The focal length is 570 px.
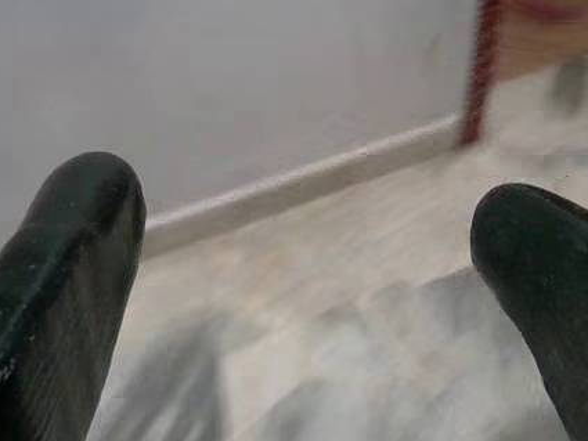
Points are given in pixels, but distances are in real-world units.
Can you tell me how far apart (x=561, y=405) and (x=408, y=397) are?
886 mm

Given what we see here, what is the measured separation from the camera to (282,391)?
0.94m

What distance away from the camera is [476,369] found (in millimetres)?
943

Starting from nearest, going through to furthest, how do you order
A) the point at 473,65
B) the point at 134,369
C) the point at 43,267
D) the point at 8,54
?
1. the point at 43,267
2. the point at 8,54
3. the point at 134,369
4. the point at 473,65

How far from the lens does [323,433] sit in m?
0.89

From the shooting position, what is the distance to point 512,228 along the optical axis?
9.6cm

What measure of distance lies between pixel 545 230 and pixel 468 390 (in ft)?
2.98

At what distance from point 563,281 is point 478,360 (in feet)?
3.08

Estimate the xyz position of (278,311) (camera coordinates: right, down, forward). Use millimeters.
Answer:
(-29, 166, 1048)

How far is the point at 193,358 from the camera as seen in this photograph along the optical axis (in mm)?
993

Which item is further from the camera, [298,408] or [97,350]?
[298,408]

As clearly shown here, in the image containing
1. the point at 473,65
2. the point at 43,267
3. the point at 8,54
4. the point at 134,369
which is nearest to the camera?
the point at 43,267

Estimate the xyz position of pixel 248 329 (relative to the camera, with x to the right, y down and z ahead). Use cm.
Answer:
(-8.3, 19.5, 102.6)

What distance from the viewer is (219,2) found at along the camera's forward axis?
0.91 metres

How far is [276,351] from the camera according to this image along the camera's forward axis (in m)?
0.99

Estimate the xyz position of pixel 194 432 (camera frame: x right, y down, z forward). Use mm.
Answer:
(-157, 331, 907)

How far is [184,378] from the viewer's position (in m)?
0.97

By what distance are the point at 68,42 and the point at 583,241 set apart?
3.006 feet

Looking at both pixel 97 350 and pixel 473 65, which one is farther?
pixel 473 65

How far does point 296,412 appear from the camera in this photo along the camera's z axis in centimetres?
91.6

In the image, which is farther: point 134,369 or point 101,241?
point 134,369
